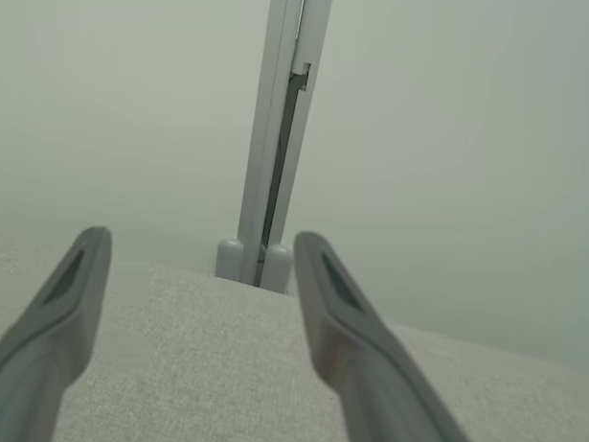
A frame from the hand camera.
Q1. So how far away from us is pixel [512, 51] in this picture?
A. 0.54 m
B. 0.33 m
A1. A. 0.54 m

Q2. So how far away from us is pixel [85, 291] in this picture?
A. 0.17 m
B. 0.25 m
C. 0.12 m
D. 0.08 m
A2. D. 0.08 m

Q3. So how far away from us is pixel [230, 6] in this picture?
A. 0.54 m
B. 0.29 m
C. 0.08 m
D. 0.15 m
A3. A. 0.54 m

